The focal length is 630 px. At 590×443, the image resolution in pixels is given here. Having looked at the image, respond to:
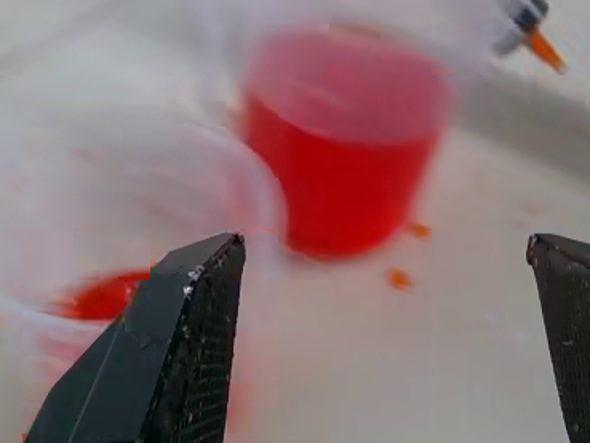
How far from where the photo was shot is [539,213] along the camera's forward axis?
313mm

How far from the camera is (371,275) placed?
272 mm

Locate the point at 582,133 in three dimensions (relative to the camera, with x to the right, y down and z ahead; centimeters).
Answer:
(17.3, -5.3, 36.9)

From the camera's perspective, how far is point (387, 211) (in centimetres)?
26.4

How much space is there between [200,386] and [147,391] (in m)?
0.013

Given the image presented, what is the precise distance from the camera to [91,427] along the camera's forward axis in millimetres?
62

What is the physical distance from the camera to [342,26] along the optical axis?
270 mm

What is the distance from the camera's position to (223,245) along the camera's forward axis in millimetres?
94

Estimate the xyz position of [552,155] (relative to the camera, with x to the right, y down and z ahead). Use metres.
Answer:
(0.145, -0.037, 0.348)

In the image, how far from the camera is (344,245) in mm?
268

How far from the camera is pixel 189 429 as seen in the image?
7.1 cm

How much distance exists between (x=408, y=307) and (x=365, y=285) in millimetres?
20

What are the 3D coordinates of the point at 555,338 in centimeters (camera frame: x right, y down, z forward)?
(4.0, 1.8, 9.4)

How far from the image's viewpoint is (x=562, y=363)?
0.092 m
